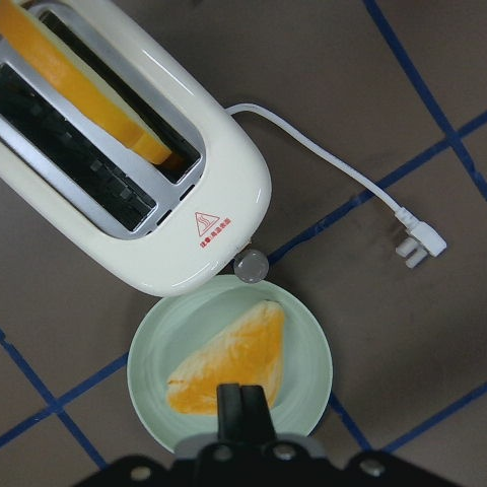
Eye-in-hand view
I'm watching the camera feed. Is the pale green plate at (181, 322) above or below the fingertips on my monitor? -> above
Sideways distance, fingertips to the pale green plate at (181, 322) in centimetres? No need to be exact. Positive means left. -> 4
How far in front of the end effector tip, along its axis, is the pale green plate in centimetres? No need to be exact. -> 31
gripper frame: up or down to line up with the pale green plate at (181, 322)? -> down
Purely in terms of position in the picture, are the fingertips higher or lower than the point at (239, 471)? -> higher
